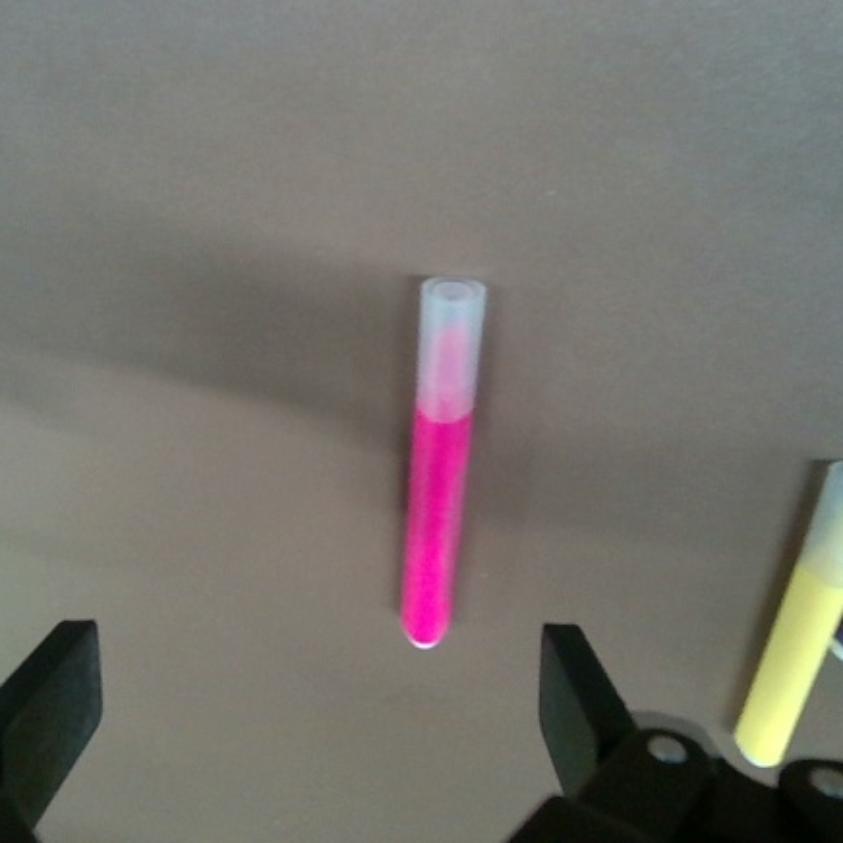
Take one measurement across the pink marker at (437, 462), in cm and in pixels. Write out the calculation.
Physical size ≈ 1.6 cm
Edge pixels: (410, 461), (466, 464)
Apparent size = √((466 − 410)² + (464 − 461)²) = 56 px
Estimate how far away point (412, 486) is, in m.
0.219
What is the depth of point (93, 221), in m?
0.189
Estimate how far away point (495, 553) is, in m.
0.235
